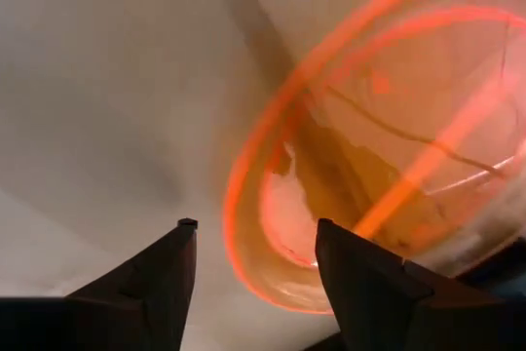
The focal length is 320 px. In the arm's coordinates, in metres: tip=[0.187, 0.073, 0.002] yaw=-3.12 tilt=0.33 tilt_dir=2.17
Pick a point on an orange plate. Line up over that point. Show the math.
Orange plate: at (379, 157)
Going straight down, the gripper lands at: (248, 197)
Offset right in the image ≈ 0.053 m
Offset up in the image ≈ 0.012 m
Image right, in the arm's axes = (cos(yaw), sin(yaw)) = (cos(-3.12), sin(-3.12)) = (-1.000, -0.022)
Image up, in the arm's axes = (-sin(yaw), cos(yaw)) = (0.022, -1.000)
Move = offset right * image right + offset up * image up = 0.053 * (-1.000, -0.022) + 0.012 * (0.022, -1.000) = (-0.053, -0.013) m
Target = tip + move = (0.187, 0.073) + (-0.053, -0.013) = (0.134, 0.060) m
Distance to move = sqrt((-0.053)^2 + (-0.013)^2) = 0.055 m
Lined up before the move (within 0.02 m)? 0.055 >= 0.02, so no
